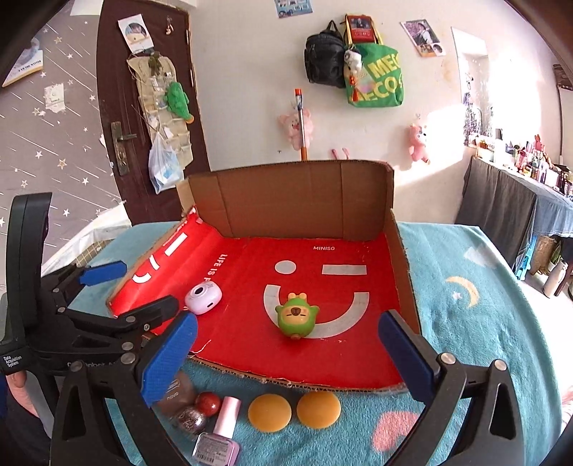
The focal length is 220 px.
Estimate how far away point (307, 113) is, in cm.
110.2
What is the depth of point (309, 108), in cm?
111.9
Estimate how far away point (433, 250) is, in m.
0.33
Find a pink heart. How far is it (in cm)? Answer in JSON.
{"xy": [396, 423], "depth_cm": 13.3}
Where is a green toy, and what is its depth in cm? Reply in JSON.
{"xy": [297, 317], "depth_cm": 21.6}
